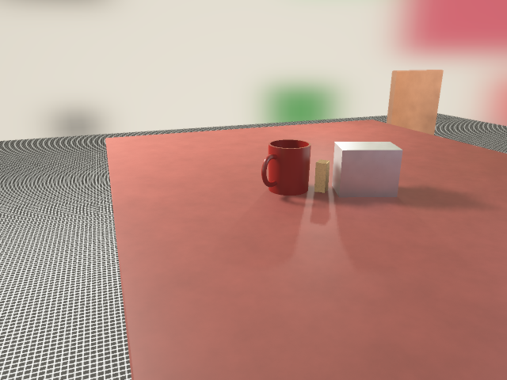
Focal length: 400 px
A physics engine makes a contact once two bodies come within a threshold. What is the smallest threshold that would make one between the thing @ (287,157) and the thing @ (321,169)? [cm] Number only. 1.2
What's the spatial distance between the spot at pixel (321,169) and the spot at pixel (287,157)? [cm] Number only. 7.7
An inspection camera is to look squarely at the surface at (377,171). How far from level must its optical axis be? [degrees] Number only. 0
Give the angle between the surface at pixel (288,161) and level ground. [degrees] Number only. 89
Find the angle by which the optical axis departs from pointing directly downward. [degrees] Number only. 71
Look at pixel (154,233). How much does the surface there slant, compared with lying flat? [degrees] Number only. 0
